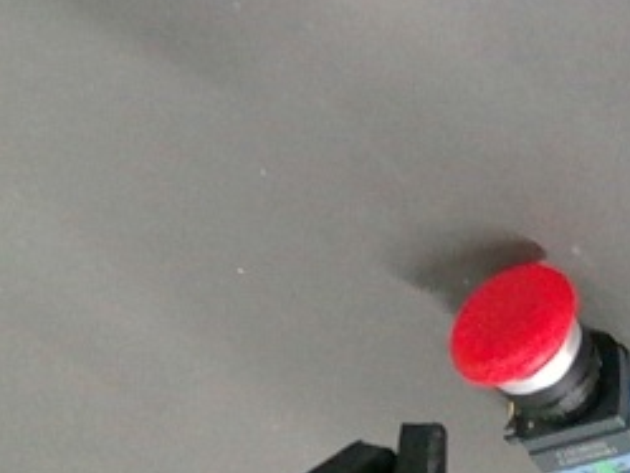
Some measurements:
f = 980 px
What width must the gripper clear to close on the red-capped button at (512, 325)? 36 mm
